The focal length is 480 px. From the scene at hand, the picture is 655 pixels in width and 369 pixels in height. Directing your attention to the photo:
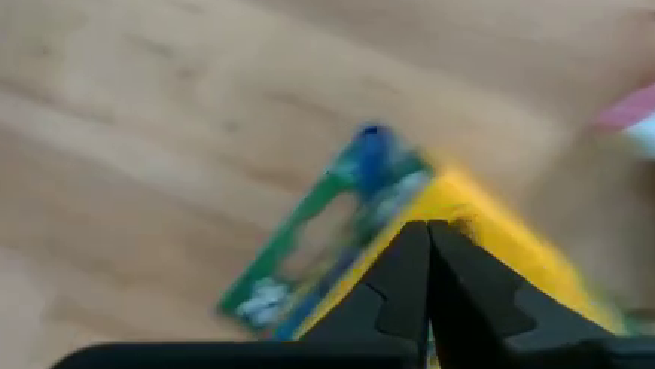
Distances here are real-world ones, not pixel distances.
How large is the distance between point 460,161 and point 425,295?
70mm

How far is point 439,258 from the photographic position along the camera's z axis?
8.5cm

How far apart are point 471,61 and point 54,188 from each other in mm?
121

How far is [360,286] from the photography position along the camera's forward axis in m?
0.073

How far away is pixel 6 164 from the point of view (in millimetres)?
144

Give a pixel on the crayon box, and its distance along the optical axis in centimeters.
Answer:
(487, 223), 12.5 centimeters

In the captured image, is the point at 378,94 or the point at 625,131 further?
the point at 378,94

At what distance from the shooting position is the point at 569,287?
5.05 inches

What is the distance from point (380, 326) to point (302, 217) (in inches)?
3.10

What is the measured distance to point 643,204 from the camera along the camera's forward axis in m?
0.129

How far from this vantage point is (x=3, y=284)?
0.491 ft

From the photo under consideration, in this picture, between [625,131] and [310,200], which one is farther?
[310,200]

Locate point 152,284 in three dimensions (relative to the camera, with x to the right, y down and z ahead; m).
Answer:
(-0.049, 0.028, 0.146)

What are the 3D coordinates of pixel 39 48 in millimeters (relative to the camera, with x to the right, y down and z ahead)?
(-77, -37, 138)

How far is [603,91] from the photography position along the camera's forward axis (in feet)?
0.411

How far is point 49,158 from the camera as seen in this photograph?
142 millimetres

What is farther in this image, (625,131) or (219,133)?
(219,133)

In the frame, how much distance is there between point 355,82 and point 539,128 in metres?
0.053
